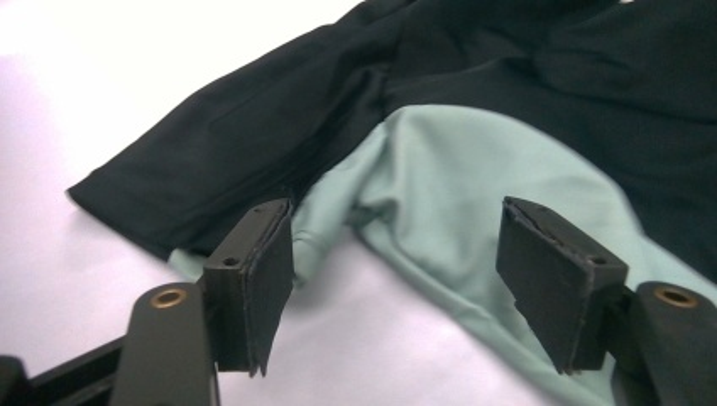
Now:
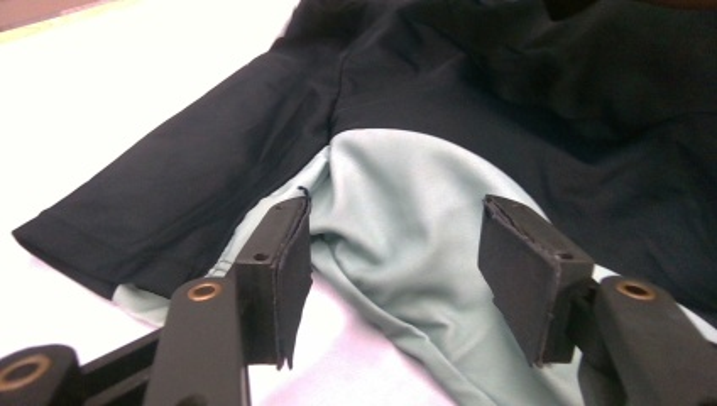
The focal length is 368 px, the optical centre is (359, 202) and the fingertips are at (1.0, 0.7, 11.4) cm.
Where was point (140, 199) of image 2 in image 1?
[191, 165]
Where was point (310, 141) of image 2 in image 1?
[364, 117]
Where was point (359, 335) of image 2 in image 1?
[423, 314]
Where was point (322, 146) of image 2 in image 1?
[377, 122]
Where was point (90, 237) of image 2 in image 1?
[143, 202]
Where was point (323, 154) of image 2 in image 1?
[380, 130]
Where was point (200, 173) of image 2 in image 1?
[251, 143]
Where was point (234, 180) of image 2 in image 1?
[286, 152]
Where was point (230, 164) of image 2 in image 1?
[282, 137]
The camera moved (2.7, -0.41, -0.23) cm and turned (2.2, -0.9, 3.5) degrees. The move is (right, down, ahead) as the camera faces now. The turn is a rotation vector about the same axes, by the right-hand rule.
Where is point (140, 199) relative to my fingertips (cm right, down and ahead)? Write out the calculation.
Match in image 1: (191, 165)
Lens distortion: small
With the camera's turn undone = (191, 165) rotated by (-2.2, 0.9, -3.5) degrees = (197, 189)
Disparity in x = 197 − 140 = 57 px
Pixels from centre = 197 − 359 = -162 px
Depth = (focal length × move right − pixels from centre × move ahead) / disparity = (368 × 2.7 − (-162) × (-0.23)) / 57 = (993.6 − 37.26) / 57 = 956.34 / 57 = 16.8 cm
Right of the camera = (x − centre x) × depth / focal length = (140 − 359) × 16.8 / 368 = -10.0 cm
Down from the camera = (y − centre y) × depth / focal length = (199 − 202) × 16.8 / 368 = -0.1 cm
From the fingertips = (right, down, depth) − fingertips = (-10.0, -0.1, 16.8) − (1.0, 0.7, 11.4) = (-11.0, -0.8, 5.4) cm
Between the fingers? no
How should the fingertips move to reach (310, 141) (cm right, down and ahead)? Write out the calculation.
Match in image 1: (364, 117)
Lens distortion: small
With the camera's turn undone = (364, 117) rotated by (-2.2, 0.9, -3.5) degrees = (365, 131)
Disparity in x = 365 − 310 = 55 px
Pixels from centre = 365 − 359 = 6 px
Depth = (focal length × move right − pixels from centre × move ahead) / disparity = (368 × 2.7 − 6 × (-0.23)) / 55 = (993.6 − (-1.38)) / 55 = 994.98 / 55 = 18.1 cm
Right of the camera = (x − centre x) × depth / focal length = (310 − 359) × 18.1 / 368 = -2.4 cm
Down from the camera = (y − centre y) × depth / focal length = (141 − 202) × 18.1 / 368 = -3.0 cm
From the fingertips = (right, down, depth) − fingertips = (-2.4, -3.0, 18.1) − (1.0, 0.7, 11.4) = (-3.4, -3.7, 6.7) cm
Between the fingers? no
